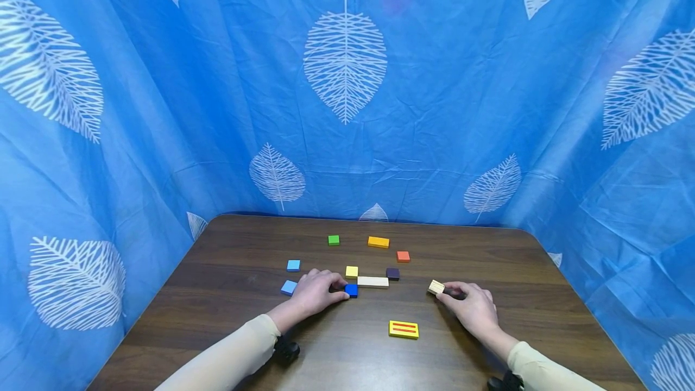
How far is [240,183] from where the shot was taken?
0.780 meters

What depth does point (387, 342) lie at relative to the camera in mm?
518

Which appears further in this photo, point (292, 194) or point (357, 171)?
point (292, 194)

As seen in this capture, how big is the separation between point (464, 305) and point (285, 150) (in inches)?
22.12

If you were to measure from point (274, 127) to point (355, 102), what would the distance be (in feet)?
0.671

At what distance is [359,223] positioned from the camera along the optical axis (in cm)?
78.7

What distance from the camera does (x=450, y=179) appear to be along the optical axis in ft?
2.278

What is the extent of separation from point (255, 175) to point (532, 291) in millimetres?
782

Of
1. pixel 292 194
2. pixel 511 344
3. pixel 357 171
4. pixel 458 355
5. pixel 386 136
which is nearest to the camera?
pixel 511 344

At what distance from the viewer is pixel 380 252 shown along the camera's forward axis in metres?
0.707

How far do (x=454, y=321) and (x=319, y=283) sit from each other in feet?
1.000

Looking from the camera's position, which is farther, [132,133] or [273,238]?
[273,238]

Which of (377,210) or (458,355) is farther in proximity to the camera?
(377,210)

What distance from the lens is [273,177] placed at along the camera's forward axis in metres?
0.723

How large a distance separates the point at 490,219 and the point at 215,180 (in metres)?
0.871

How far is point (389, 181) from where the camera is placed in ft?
2.401

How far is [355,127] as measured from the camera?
60.3 centimetres

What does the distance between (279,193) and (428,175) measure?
1.438ft

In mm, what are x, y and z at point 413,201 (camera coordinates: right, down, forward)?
(211, 20, 785)

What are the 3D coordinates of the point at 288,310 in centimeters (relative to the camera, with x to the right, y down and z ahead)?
(-10.3, 23.4, 46.6)

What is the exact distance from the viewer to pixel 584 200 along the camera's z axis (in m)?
0.574

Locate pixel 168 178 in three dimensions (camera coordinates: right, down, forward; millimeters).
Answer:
(-448, -50, 647)

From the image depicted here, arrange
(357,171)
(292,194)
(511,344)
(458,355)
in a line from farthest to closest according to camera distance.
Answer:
1. (292,194)
2. (357,171)
3. (458,355)
4. (511,344)
